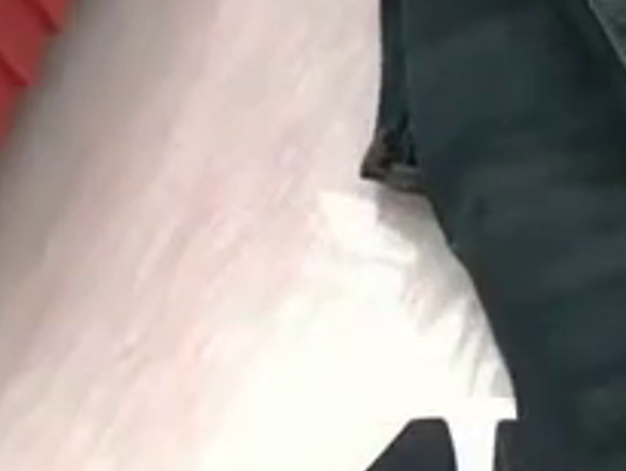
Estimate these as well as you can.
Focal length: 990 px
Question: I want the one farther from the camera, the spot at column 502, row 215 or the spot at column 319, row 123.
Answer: the spot at column 319, row 123

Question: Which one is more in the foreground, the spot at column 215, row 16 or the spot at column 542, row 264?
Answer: the spot at column 542, row 264

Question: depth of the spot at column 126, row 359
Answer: 371 millimeters

